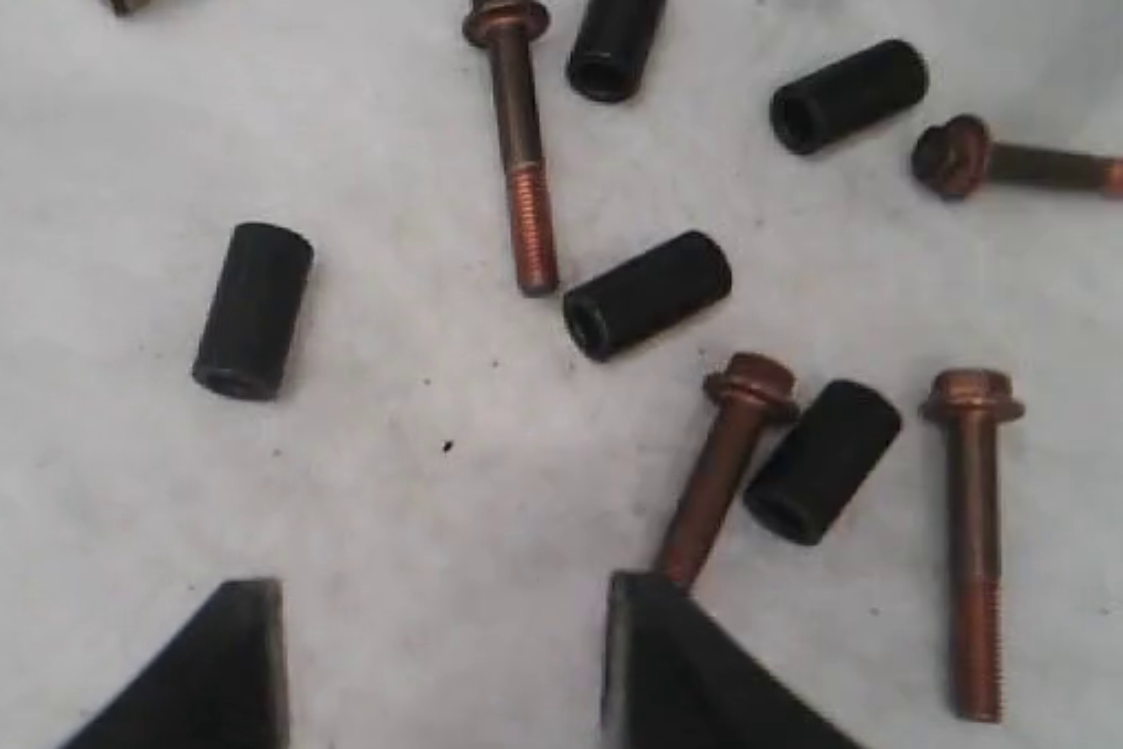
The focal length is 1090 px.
From the camera's view, does putting your hand on the left side of the lone sleeve @ (257, 310) and pushing move the lone sleeve @ (257, 310) toward the bolt @ (721, 462)? Yes.
Setting something down next to the bolt @ (721, 462) but not between the bolt @ (721, 462) and the lone sleeve @ (257, 310), which side of the bolt @ (721, 462) should it go, right or left? Right.
